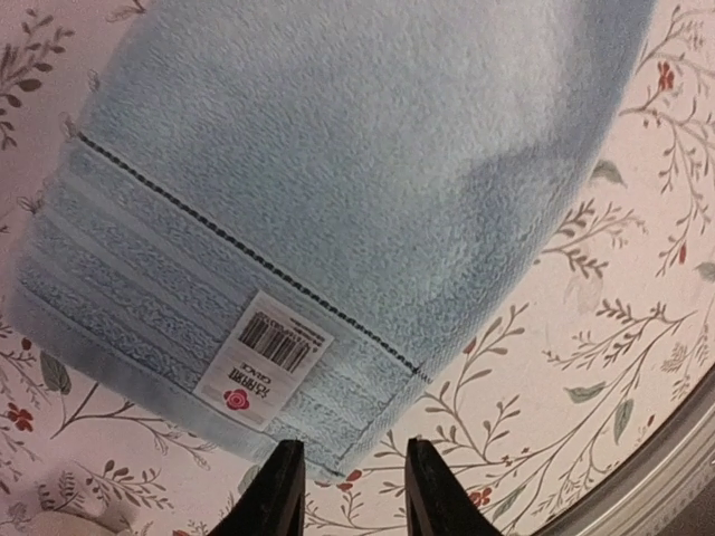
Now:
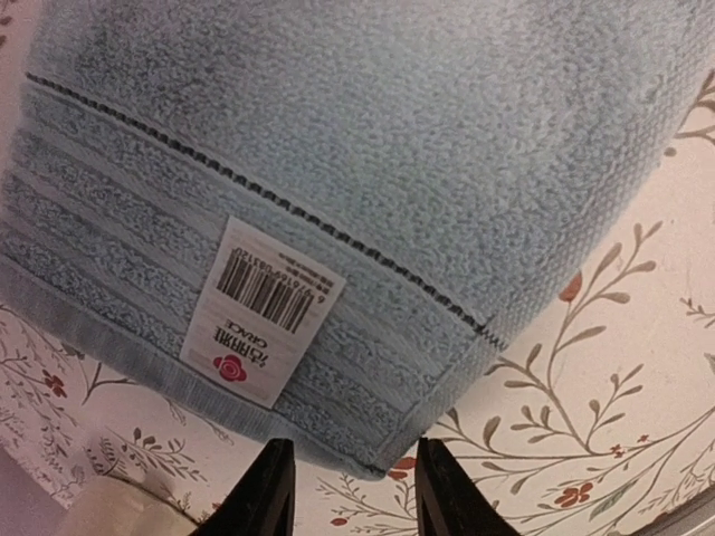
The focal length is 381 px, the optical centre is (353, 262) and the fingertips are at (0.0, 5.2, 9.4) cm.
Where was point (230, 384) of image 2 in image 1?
[233, 412]
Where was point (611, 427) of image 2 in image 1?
[500, 441]
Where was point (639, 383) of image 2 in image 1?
[517, 408]
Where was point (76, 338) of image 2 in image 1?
[98, 373]
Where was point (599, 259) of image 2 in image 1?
[487, 327]
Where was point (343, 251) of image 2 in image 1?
[332, 319]
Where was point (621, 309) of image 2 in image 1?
[502, 358]
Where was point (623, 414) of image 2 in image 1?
[508, 431]
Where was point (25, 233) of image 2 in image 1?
[57, 277]
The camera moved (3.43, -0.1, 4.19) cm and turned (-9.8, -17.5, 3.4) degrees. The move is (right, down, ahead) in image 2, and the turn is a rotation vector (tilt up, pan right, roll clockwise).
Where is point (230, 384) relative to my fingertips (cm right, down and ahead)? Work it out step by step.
Same point in image 1: (233, 412)
Lens distortion: large, but it mostly cancels out here
Corrected for the turn = (233, 412) rotated by (9.8, 17.5, -3.4) degrees = (362, 339)
Parallax in x = 362 - 230 = 132 px
Pixels from centre = 362 - 353 = 9 px
Depth = (focal length * move right - pixels from centre * move ahead) / parallax = (381 * 3.43 - 9 * 4.19) / 132 = (1306.83 - 37.71) / 132 = 1269.12 / 132 = 9.6 cm
Right of the camera ≈ -3.3 cm
Down from the camera ≈ 3.3 cm
Offset = (right, down, depth) - fingertips = (-3.3, 3.3, 9.6) - (0.0, 5.2, 9.4) = (-3.3, -1.9, 0.2) cm
Between the fingers? maybe
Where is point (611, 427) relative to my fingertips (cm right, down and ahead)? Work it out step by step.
Same point in image 1: (500, 441)
Lens distortion: too large to triangulate
Depth ≈ 9.6 cm
Right of the camera ≈ 8.4 cm
Down from the camera ≈ 5.3 cm
Offset = (right, down, depth) - fingertips = (8.4, 5.3, 9.6) - (0.0, 5.2, 9.4) = (8.4, 0.1, 0.2) cm
Between the fingers? no
